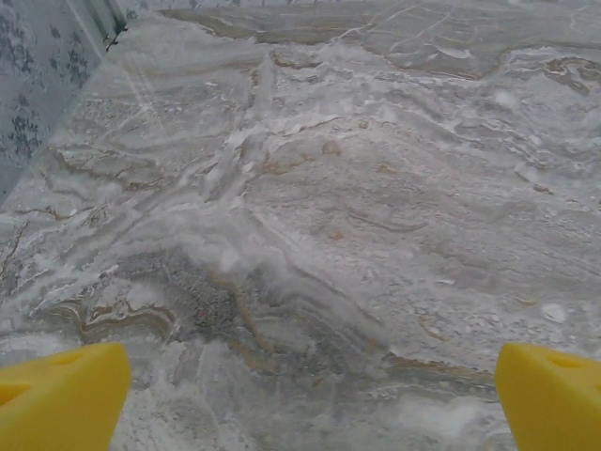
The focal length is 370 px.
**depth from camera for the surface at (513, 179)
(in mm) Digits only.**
236

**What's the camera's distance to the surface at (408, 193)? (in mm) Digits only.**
238

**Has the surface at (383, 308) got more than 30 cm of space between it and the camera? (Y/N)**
N.

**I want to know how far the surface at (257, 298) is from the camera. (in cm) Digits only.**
20.7

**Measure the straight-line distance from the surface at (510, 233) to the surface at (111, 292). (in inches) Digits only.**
9.4

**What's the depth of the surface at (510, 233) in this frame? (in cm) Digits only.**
21.5

